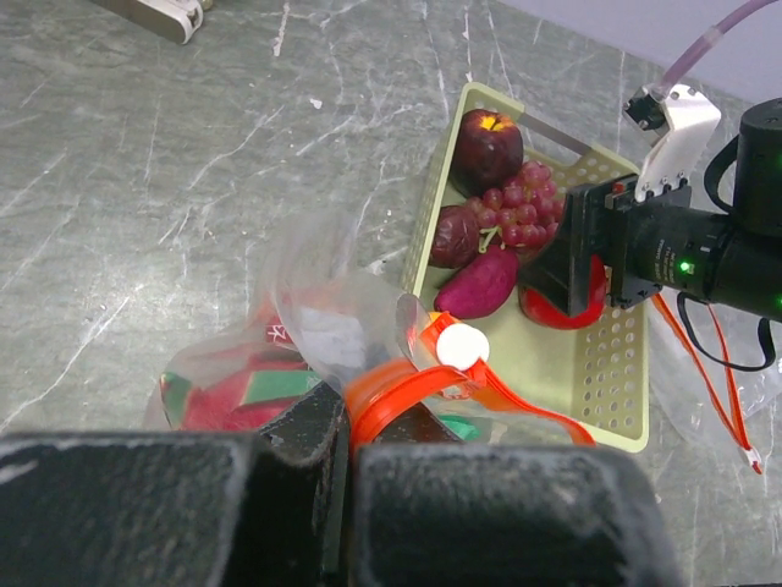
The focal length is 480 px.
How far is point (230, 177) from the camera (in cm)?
41.3
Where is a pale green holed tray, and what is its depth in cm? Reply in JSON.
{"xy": [588, 373], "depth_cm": 43.8}
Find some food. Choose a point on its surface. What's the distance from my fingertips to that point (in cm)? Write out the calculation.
Where the fingertips would meet: at (393, 357), depth ≈ 14.9 cm
Food: at (457, 235), depth ≈ 40.7 cm
Ahead = object depth - fingertip depth = 40.7 - 14.9 = 25.8 cm
Right of the fingertips ≈ 5.6 cm
Down from the fingertips ≈ -7.1 cm
Straight-line distance = √(ahead² + right² + down²) = √(25.8² + 5.6² + (-7.1)²) = 27.3 cm
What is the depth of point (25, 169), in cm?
35.5
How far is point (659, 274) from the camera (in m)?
0.325
